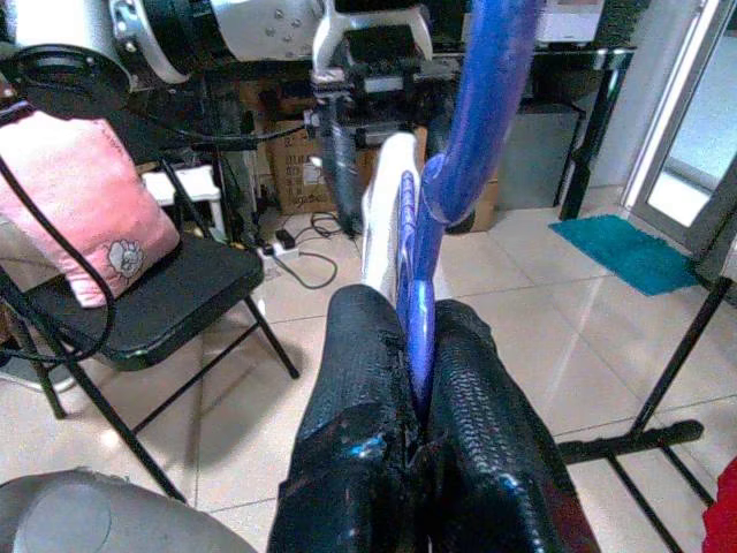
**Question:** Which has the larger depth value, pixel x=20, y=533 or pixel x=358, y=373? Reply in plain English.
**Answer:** That's pixel x=20, y=533.

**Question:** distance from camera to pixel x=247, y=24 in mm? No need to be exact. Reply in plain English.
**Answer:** Maybe 263 millimeters.

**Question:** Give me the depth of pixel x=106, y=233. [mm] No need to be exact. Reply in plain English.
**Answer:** About 867 millimeters from the camera.

